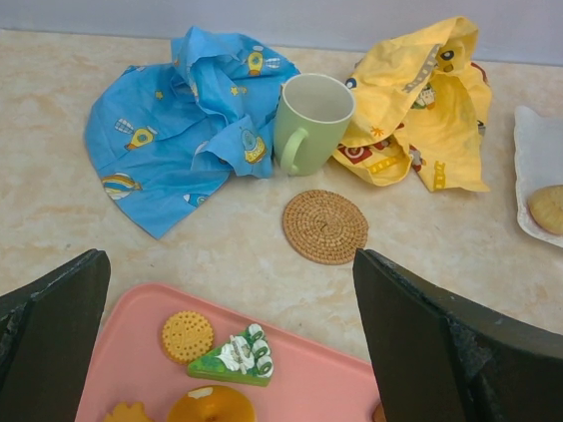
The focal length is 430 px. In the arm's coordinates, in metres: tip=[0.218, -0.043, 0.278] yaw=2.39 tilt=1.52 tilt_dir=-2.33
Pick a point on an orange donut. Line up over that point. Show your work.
Orange donut: at (212, 418)
Going straight down, the gripper lands at: (199, 409)
Gap right in the picture ≈ 0.010 m
Gap up in the picture ≈ -0.005 m
Picture right, in the arm's axes = (cos(yaw), sin(yaw)) = (cos(2.39), sin(2.39)) = (-0.731, 0.683)
Picture up, in the arm's axes = (-sin(yaw), cos(yaw)) = (-0.683, -0.731)
Move = gap right × picture right + gap up × picture up = 0.010 × (-0.731, 0.683) + (-0.005) × (-0.683, -0.731) = (-0.004, 0.010) m
Goal = tip + move = (0.218, -0.043) + (-0.004, 0.010) = (0.214, -0.033) m
Distance to move = √((-0.004)² + 0.010²) = 0.011 m
Already lined up (within 0.02 m)? 0.011 < 0.02, so yes
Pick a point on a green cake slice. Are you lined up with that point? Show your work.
Green cake slice: at (239, 361)
Going straight down, the gripper lands at: (199, 409)
Gap right in the picture ≈ 0.032 m
Gap up in the picture ≈ 0.038 m
Picture right, in the arm's axes = (cos(yaw), sin(yaw)) = (cos(2.39), sin(2.39)) = (-0.731, 0.683)
Picture up, in the arm's axes = (-sin(yaw), cos(yaw)) = (-0.683, -0.731)
Move = gap right × picture right + gap up × picture up = 0.032 × (-0.731, 0.683) + 0.038 × (-0.683, -0.731) = (-0.049, -0.006) m
Goal = tip + move = (0.218, -0.043) + (-0.049, -0.006) = (0.169, -0.049) m
Distance to move = √((-0.049)² + (-0.006)²) = 0.049 m
Lined up (within 0.02 m)? 0.049 ≥ 0.02, so no
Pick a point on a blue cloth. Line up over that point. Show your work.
Blue cloth: at (183, 115)
Going straight down, the gripper lands at: (199, 409)
Gap right in the picture ≈ -0.034 m
Gap up in the picture ≈ 0.347 m
Picture right, in the arm's axes = (cos(yaw), sin(yaw)) = (cos(2.39), sin(2.39)) = (-0.731, 0.683)
Picture up, in the arm's axes = (-sin(yaw), cos(yaw)) = (-0.683, -0.731)
Move = gap right × picture right + gap up × picture up = -0.034 × (-0.731, 0.683) + 0.347 × (-0.683, -0.731) = (-0.212, -0.277) m
Goal = tip + move = (0.218, -0.043) + (-0.212, -0.277) = (0.006, -0.320) m
Distance to move = √((-0.212)² + (-0.277)²) = 0.349 m
Already lined up (within 0.02 m)? 0.349 ≥ 0.02, so no
